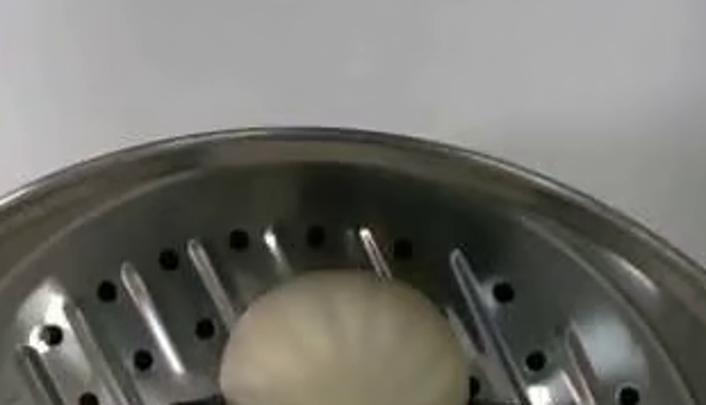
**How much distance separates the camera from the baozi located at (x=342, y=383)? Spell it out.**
twenty-one centimetres

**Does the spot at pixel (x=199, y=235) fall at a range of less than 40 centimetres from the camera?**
yes

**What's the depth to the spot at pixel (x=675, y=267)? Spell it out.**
seventeen centimetres

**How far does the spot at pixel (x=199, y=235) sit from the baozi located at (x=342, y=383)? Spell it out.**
seven centimetres

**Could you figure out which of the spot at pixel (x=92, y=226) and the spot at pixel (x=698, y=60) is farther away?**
the spot at pixel (x=698, y=60)

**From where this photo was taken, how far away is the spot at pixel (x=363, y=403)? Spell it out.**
twenty-one centimetres

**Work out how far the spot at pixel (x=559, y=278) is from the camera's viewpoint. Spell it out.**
twenty-four centimetres

